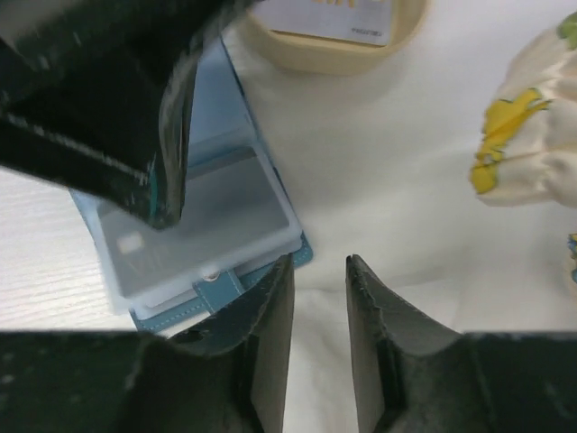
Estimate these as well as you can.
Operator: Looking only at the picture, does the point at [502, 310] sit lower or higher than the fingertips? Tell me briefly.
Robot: The point at [502, 310] is lower in the picture.
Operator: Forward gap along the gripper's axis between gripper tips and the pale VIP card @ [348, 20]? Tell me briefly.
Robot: Still 149 mm.
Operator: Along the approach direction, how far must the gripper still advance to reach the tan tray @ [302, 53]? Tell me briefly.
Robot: Looks like 103 mm.
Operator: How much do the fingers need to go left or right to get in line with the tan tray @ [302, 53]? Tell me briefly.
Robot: Estimate: 9 mm to the left.
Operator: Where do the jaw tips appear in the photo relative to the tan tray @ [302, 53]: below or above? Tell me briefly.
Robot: In the photo, the jaw tips are below the tan tray @ [302, 53].
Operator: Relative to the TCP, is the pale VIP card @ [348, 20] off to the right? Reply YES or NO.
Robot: YES
